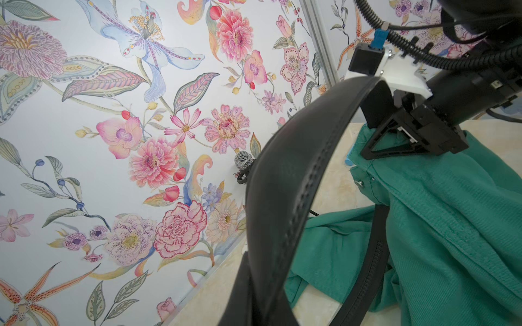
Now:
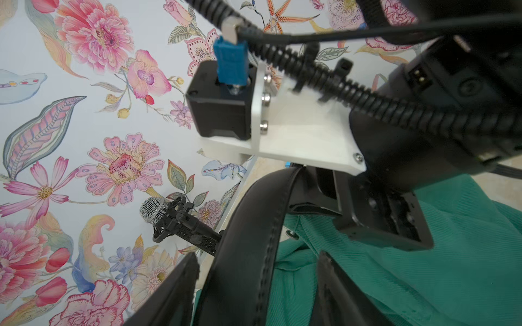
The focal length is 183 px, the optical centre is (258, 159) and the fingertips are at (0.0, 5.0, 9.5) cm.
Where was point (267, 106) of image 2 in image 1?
[390, 62]
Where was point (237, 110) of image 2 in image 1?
[377, 55]
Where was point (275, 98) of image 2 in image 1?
[394, 60]
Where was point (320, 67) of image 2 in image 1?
[417, 47]
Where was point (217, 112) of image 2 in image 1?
[367, 56]
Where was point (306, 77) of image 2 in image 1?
[409, 50]
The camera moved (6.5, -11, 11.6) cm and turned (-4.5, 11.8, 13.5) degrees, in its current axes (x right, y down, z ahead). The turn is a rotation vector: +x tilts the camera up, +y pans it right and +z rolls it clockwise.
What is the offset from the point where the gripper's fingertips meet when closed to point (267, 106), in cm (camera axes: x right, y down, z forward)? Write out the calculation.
Same point in image 1: (390, 62)
Lens distortion: small, but non-square pixels can throw off triangulation
Depth by eye: about 8.9 cm
Right of the camera: about 0.5 cm
Down from the camera: about -2.4 cm
Offset = (right, down, depth) - fingertips = (0.5, -2.4, 8.9) - (0.0, 5.0, 9.5) = (0.5, -7.4, -0.6) cm
Between the fingers? no
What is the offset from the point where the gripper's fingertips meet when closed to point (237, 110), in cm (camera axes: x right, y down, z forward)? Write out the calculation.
Same point in image 1: (377, 55)
Lens distortion: small, but non-square pixels can throw off triangulation
Depth by eye: about 7.9 cm
Right of the camera = (x - centre x) * depth / focal length = (237 - 258) * 7.9 / 183 = -0.9 cm
Down from the camera = (y - centre y) * depth / focal length = (110 - 159) * 7.9 / 183 = -2.1 cm
Offset = (right, down, depth) - fingertips = (-0.9, -2.1, 7.9) - (0.0, 5.0, 9.5) = (-0.9, -7.1, -1.6) cm
Between the fingers? no
